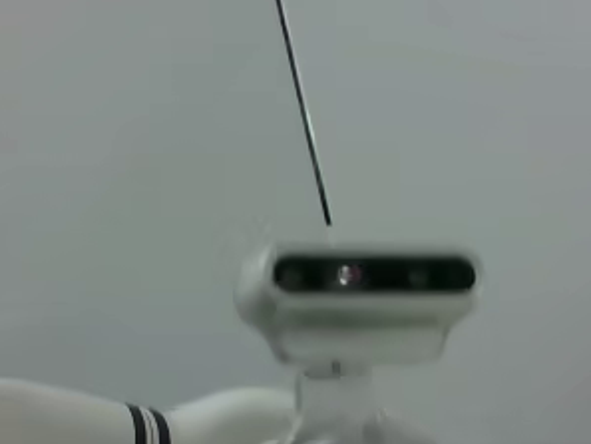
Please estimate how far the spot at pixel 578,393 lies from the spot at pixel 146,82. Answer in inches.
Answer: 13.0 in
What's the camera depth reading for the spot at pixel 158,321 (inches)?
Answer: 28.9 in
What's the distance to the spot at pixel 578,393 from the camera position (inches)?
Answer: 29.2 in
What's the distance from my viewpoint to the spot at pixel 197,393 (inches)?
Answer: 28.7 in
